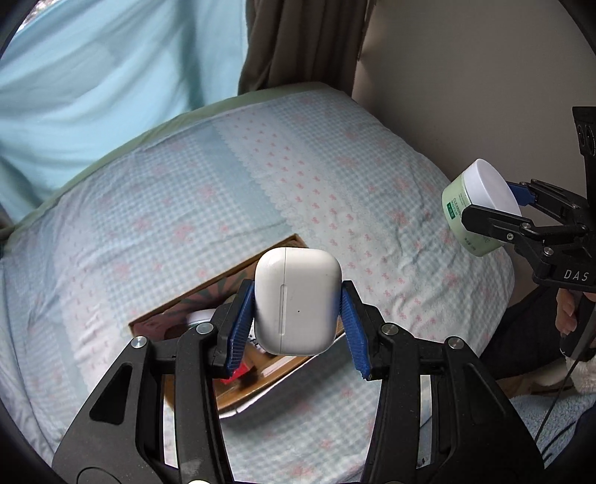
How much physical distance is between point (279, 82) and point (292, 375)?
91.0 cm

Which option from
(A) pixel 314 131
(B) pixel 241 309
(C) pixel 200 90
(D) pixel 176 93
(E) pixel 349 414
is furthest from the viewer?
(C) pixel 200 90

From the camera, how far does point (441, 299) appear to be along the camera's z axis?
1.378 ft

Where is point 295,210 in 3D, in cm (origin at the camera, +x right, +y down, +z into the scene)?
(-0.5, -3.8, 49.1)

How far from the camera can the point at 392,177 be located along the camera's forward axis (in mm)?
571

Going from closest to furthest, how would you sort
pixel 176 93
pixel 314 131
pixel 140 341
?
pixel 140 341
pixel 314 131
pixel 176 93

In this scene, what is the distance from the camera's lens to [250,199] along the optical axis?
1.602ft

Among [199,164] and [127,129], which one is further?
[127,129]

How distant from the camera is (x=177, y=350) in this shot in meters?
0.061

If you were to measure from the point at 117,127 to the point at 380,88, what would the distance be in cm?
106.4

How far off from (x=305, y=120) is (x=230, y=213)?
38.1 centimetres

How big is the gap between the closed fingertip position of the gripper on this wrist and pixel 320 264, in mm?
35

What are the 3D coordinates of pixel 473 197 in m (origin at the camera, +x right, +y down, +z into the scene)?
(0.123, -0.022, 0.125)

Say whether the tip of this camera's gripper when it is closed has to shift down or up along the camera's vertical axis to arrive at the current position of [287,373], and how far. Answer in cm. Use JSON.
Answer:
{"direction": "down", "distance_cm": 15.8}

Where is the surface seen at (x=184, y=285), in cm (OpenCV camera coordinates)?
(-21.2, 10.8, 38.4)

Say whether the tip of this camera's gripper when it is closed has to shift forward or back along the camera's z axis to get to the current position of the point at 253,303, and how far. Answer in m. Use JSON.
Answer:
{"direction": "back", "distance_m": 0.026}

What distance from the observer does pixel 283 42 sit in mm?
578

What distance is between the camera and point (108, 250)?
0.384 m

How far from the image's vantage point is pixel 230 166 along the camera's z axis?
1.726 ft

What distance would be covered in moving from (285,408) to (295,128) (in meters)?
0.675

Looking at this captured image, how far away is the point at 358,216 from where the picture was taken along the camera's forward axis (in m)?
0.505

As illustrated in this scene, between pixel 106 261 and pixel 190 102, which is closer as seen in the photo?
pixel 106 261

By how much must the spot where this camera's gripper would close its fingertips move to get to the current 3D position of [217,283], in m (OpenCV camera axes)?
(-0.120, 0.047, 0.190)

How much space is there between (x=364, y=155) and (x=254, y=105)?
0.375m

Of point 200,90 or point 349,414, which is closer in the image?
point 349,414

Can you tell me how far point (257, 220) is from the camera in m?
0.468

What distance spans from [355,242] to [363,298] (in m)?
0.121
